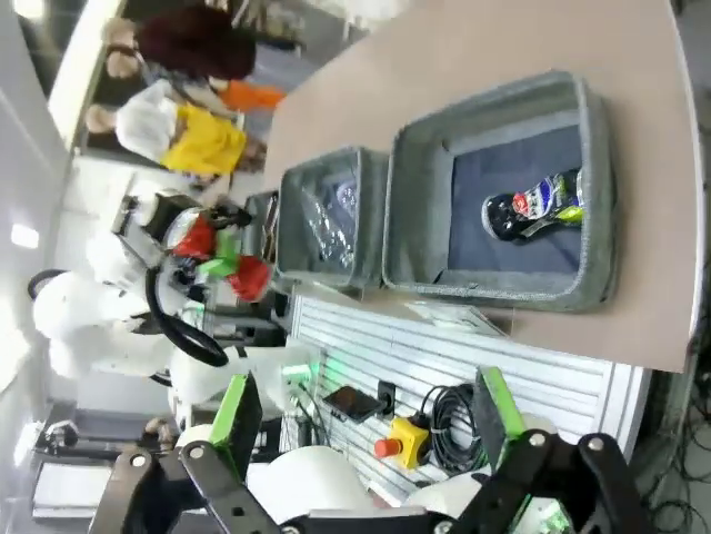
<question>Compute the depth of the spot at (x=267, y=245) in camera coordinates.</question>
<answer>roughly 109.9 cm</answer>
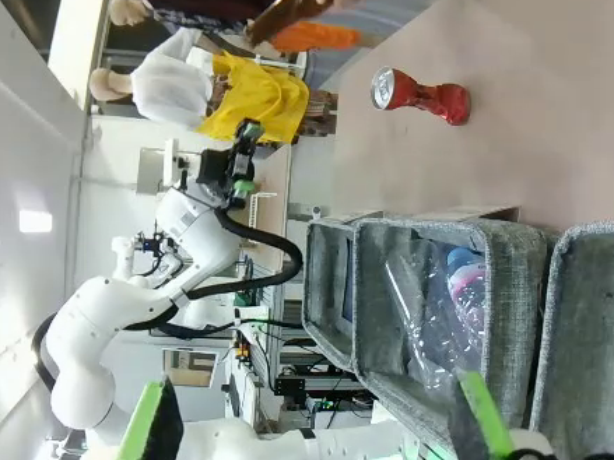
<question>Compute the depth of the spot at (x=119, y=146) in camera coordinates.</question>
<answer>roughly 600.6 cm</answer>
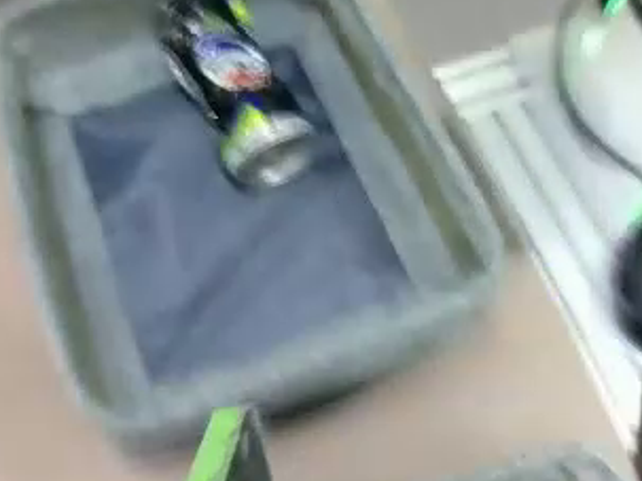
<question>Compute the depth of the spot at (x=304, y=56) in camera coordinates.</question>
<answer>roughly 50.8 cm</answer>
